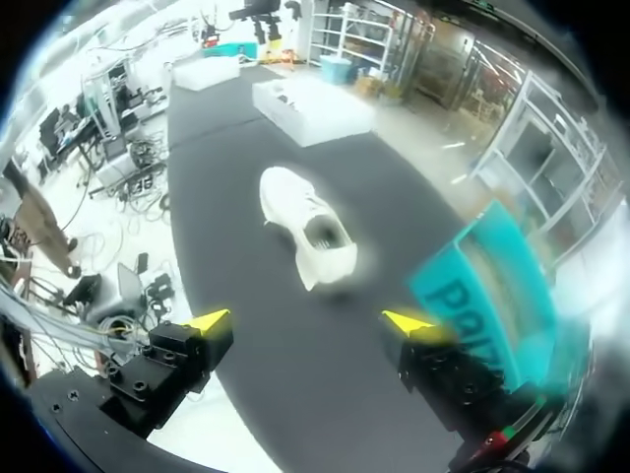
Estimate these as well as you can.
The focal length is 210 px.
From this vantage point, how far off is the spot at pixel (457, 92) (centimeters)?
295.1 centimeters.
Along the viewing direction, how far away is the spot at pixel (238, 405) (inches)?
9.6 inches.
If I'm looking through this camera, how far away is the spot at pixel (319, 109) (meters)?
0.513 meters.
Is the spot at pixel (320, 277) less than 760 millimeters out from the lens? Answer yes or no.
Yes.
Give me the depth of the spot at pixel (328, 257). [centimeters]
28.4 centimeters.
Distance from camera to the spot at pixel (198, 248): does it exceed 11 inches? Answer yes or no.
Yes.
